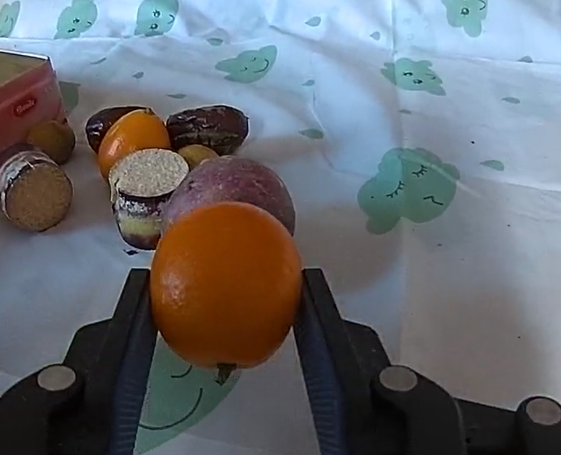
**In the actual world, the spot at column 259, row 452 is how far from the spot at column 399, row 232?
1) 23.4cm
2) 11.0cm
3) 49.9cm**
2)

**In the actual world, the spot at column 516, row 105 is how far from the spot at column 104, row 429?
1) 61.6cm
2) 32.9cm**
2)

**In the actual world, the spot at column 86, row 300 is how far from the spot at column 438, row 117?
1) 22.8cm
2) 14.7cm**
1)

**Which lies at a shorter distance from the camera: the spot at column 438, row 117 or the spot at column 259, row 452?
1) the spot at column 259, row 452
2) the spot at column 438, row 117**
1)

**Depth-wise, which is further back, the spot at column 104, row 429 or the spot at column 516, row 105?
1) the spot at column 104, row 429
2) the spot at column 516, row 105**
2)

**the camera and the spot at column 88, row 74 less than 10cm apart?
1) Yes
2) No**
2)

